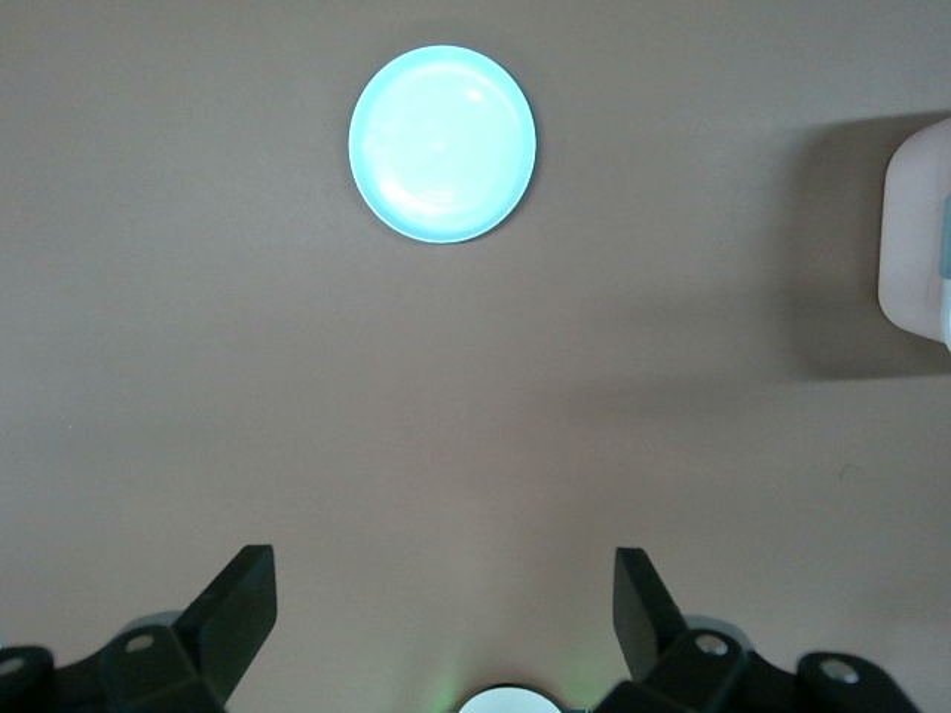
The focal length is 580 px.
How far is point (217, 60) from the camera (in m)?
0.58
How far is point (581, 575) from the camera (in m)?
0.67
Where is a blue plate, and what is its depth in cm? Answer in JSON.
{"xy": [440, 127], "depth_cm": 57.1}
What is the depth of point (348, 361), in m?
0.63
